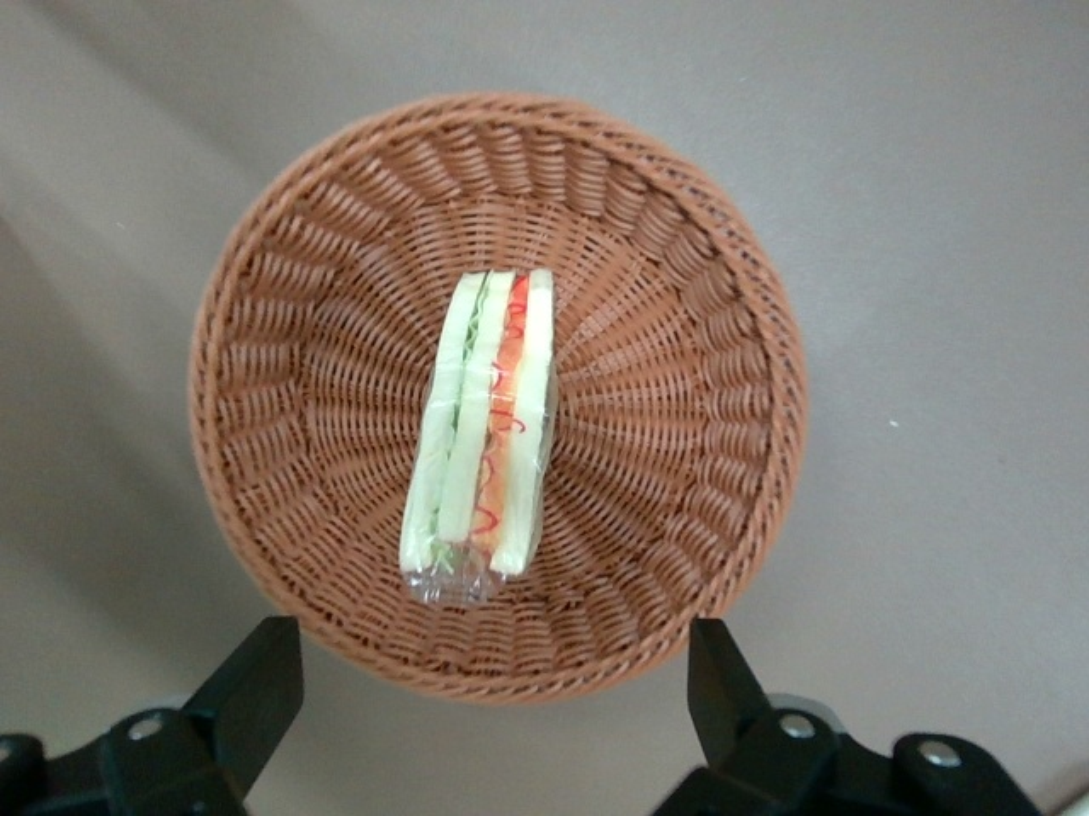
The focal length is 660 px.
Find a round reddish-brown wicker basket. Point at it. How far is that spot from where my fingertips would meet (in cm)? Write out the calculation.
Where the fingertips would meet: at (500, 628), depth ~ 16.3 cm
Round reddish-brown wicker basket: at (671, 480), depth ~ 35.1 cm
Ahead = object depth - fingertip depth = 35.1 - 16.3 = 18.8 cm
Right of the fingertips ~ 7.7 cm
Down from the fingertips ~ -1.9 cm
Distance = sqrt(ahead**2 + right**2 + down**2) = sqrt(18.8**2 + 7.7**2 + (-1.9)**2) = 20.4 cm
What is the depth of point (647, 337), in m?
0.34
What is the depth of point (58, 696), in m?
0.42
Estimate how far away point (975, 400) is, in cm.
34.7
